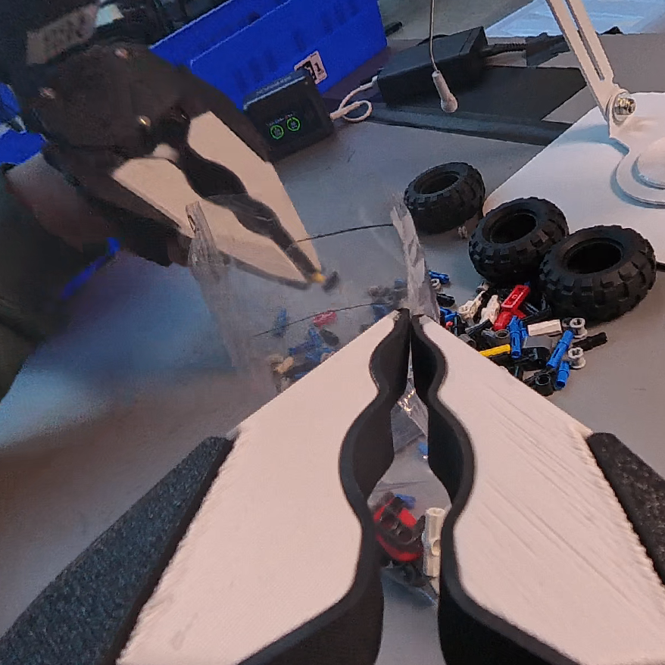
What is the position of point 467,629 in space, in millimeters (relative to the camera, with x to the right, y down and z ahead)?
(16, 35, 67)

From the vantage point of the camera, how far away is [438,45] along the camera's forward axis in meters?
0.638

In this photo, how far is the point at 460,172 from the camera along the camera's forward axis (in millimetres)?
412

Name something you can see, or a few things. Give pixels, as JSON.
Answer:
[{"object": "clear plastic bag", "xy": [318, 295]}]

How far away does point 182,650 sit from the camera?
0.216 ft

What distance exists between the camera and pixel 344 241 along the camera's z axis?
11.04 inches

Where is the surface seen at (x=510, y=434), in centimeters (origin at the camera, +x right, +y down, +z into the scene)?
(2.9, 1.7, 9.3)

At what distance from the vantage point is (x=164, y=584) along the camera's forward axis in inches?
2.90

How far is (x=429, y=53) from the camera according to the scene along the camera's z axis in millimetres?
627

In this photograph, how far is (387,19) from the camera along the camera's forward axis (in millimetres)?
3606

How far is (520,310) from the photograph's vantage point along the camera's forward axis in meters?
0.314
